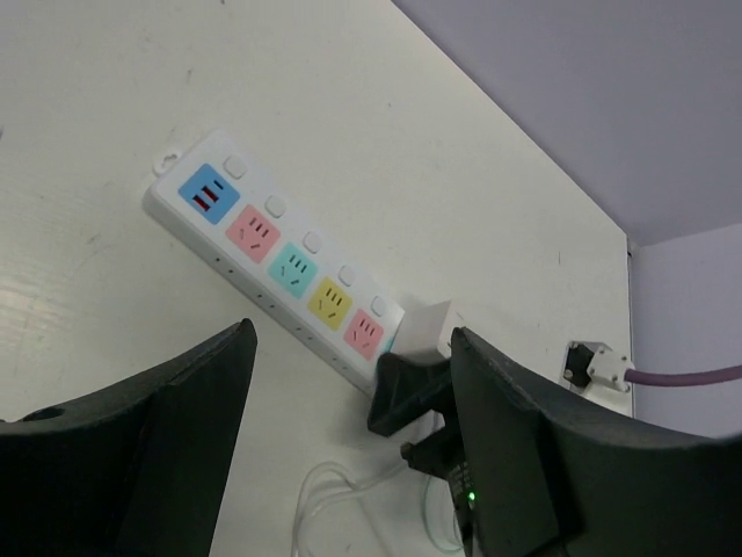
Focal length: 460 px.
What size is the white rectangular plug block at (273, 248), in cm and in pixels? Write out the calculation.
True size ≈ 22.5 cm
Opposite edges: (174, 163), (388, 346)
Apparent size = √((388 - 174)² + (346 - 163)²) = 282 px
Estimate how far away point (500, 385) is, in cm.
9.5
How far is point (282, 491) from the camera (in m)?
0.349
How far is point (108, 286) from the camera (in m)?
0.301
